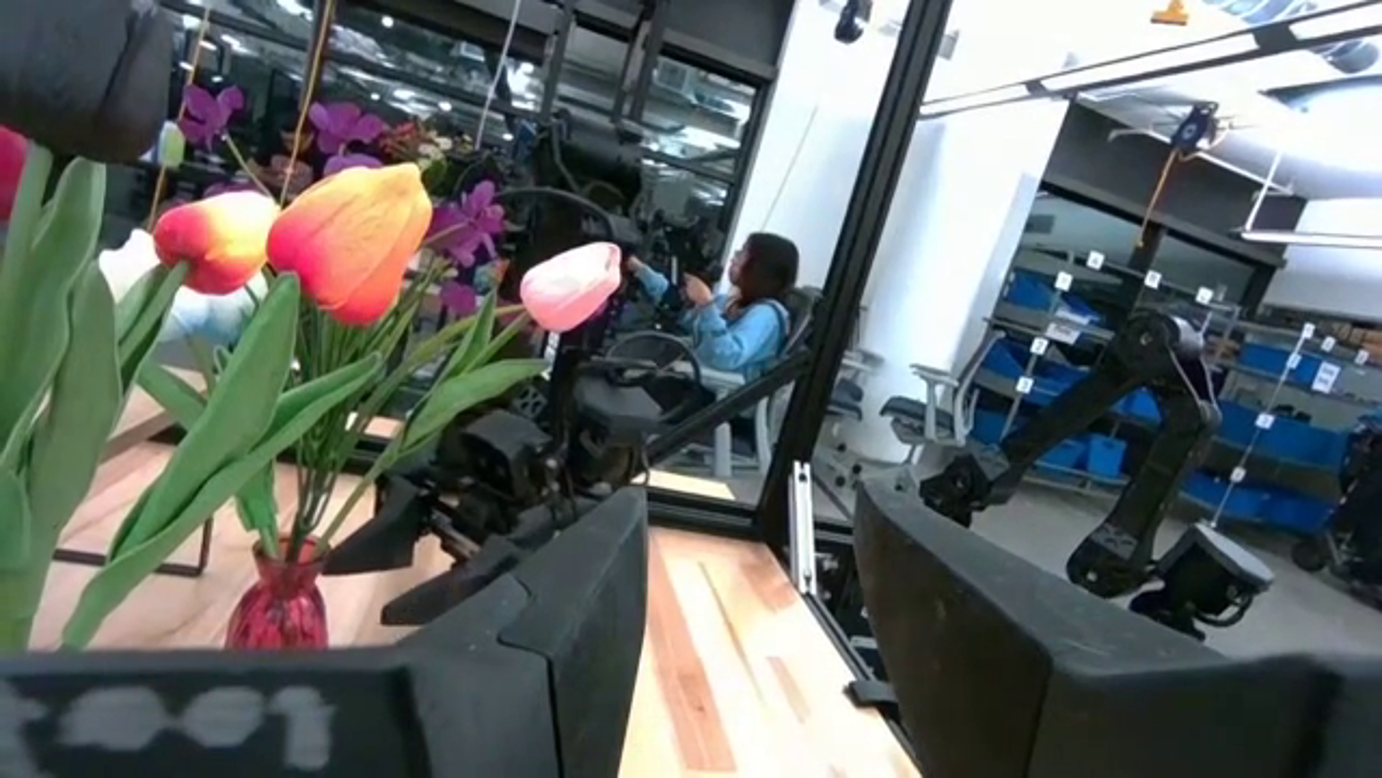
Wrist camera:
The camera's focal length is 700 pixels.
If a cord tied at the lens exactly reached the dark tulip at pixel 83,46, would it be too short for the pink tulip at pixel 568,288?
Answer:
Yes.
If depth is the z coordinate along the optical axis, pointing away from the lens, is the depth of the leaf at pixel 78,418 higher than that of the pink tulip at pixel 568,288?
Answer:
No.
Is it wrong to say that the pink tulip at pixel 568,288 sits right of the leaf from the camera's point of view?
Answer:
No.
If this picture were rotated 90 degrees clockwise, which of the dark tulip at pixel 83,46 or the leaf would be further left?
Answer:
The leaf.
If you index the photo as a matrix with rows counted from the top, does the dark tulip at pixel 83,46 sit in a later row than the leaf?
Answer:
No.
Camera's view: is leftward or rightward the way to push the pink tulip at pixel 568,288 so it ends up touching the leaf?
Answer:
Leftward.
